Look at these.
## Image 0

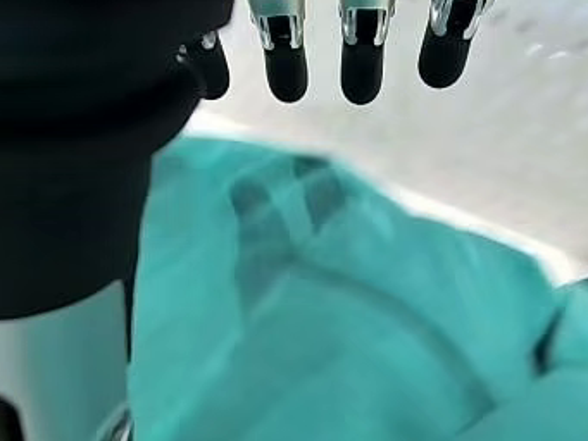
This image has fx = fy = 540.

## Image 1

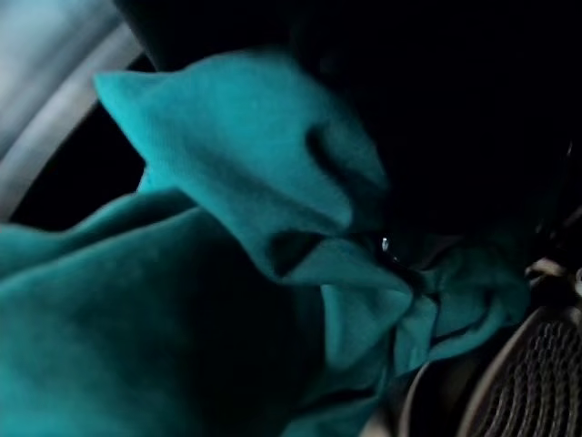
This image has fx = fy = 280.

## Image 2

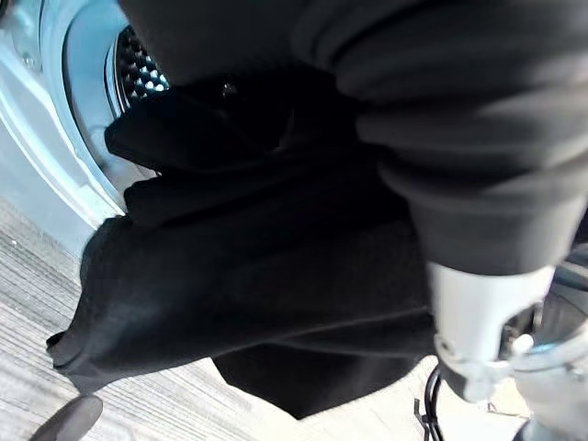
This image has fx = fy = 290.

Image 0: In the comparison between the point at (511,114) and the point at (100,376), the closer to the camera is the point at (100,376).
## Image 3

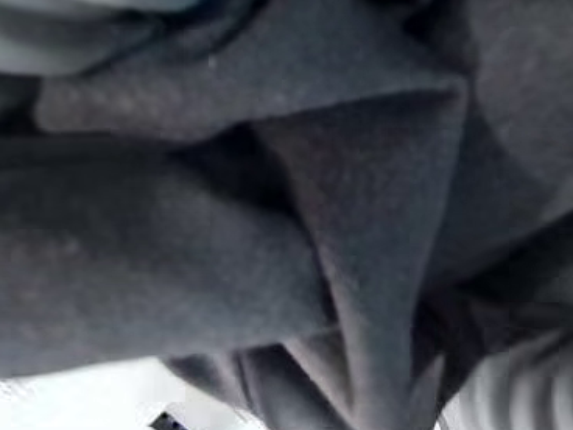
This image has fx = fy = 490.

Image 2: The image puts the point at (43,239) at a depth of 18.7 inches.
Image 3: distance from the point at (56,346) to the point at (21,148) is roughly 1.6 inches
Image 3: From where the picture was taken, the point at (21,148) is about 2.9 inches away.
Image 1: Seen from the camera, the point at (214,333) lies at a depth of 2.2 inches.
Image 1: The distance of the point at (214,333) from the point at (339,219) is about 1.3 inches.
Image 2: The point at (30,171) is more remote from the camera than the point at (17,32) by 4.4 inches.
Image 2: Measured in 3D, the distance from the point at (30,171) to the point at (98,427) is 17.9 inches.
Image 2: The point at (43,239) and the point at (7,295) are 3.8 inches apart.
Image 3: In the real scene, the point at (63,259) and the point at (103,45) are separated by 1.5 inches, point to point.
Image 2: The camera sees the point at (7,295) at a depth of 17.1 inches.
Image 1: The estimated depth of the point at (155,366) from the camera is 1.9 inches.
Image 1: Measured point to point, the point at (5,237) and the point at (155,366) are 1.5 inches apart.
